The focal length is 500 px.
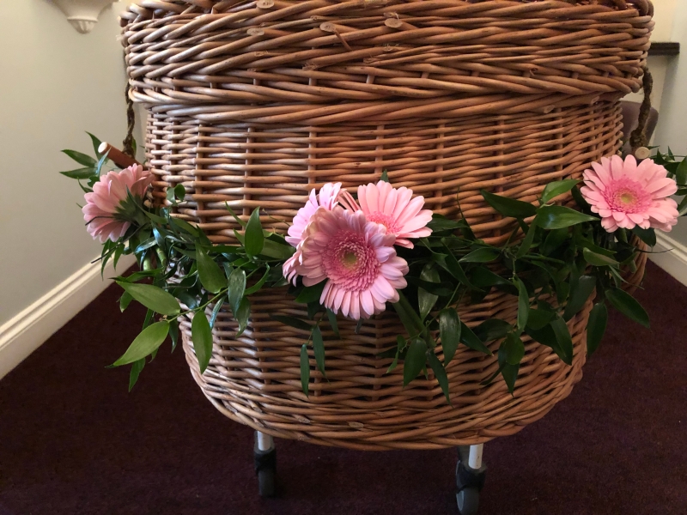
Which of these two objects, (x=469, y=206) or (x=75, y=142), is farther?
(x=75, y=142)

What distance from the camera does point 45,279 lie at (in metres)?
1.25

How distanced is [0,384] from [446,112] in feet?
3.65

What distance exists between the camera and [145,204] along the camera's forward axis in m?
0.47

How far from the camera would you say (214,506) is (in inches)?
30.3

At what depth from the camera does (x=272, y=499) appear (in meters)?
0.78

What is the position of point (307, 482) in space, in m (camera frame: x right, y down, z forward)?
(-0.06, 0.37, 0.81)

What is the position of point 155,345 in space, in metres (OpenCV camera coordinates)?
(-0.14, 0.06, 0.36)

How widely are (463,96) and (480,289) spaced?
15 centimetres

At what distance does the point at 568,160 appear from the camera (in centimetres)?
43

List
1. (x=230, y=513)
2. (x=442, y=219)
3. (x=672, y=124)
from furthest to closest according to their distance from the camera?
(x=672, y=124)
(x=230, y=513)
(x=442, y=219)

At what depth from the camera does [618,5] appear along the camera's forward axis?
1.36ft

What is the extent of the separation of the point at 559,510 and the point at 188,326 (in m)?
0.63

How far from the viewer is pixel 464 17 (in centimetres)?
36

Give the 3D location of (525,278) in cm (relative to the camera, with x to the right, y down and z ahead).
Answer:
(15, 2, 42)

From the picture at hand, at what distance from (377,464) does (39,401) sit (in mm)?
688

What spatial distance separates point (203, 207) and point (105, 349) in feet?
2.93

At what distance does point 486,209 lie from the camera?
1.32 feet

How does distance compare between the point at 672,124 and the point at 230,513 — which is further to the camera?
the point at 672,124

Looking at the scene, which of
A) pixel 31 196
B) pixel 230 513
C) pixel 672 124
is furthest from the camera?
pixel 672 124

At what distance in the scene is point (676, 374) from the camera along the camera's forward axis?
1.07 meters

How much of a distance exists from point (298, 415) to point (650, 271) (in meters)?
1.42

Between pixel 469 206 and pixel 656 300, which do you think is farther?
pixel 656 300
